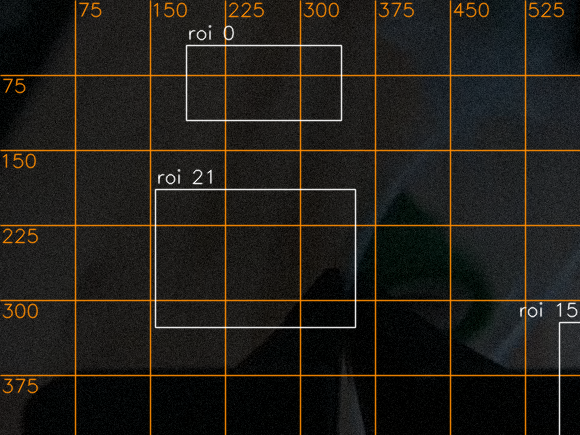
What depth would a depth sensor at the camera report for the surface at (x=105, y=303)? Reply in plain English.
Looks like 19.2 centimeters.
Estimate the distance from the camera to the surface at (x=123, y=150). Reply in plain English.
The depth is 21.7 centimeters.
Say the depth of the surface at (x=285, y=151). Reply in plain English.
Looks like 24.8 centimeters.
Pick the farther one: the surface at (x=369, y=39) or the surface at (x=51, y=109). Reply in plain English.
The surface at (x=369, y=39), I'd say.
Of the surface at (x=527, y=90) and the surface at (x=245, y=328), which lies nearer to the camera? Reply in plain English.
The surface at (x=245, y=328), by the look of it.
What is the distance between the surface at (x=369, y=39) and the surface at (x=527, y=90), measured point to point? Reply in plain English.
Around 15.0 centimeters.
